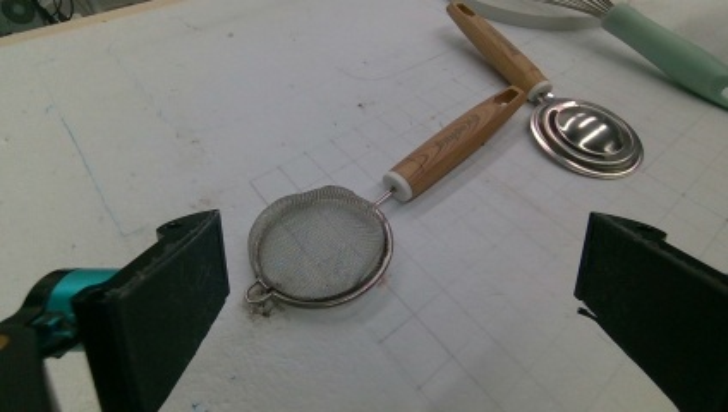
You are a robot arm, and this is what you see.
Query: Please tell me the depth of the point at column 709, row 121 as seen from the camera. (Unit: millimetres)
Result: 268 millimetres.
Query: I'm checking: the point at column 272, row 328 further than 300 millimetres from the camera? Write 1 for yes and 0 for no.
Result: 0
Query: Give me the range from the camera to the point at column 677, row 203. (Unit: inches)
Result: 8.5 inches.
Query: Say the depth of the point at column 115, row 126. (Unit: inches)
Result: 9.8 inches.
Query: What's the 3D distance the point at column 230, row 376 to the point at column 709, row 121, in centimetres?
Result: 35.2 centimetres.
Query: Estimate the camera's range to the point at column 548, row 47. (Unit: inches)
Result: 13.0 inches.
